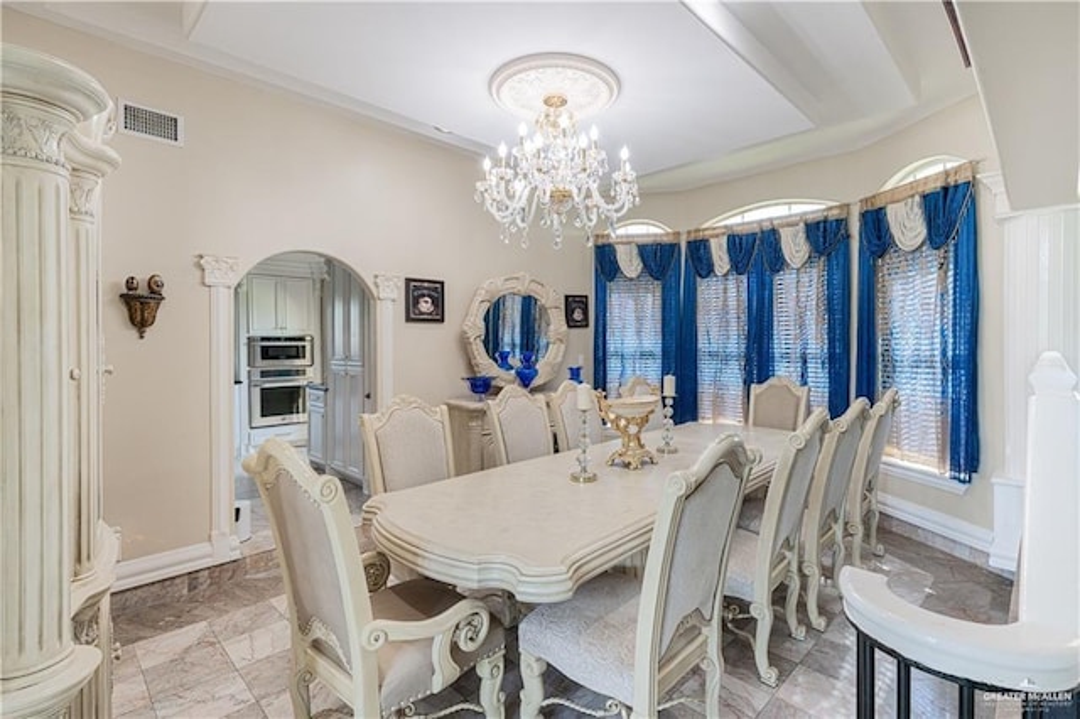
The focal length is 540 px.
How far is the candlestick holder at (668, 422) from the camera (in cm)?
310.2
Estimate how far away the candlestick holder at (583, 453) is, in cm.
245.3
